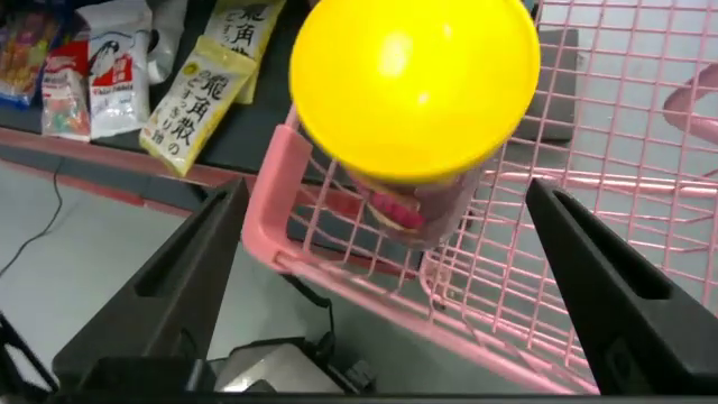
point (144, 116) camera distance = 57.3 centimetres.
point (43, 293) camera range = 131.7 centimetres.
point (47, 176) farther than point (578, 283) by = 127.3 centimetres.
more distant of point (212, 164) / point (439, 136) = Point (212, 164).
point (123, 219) depth from viewpoint = 125.5 centimetres.
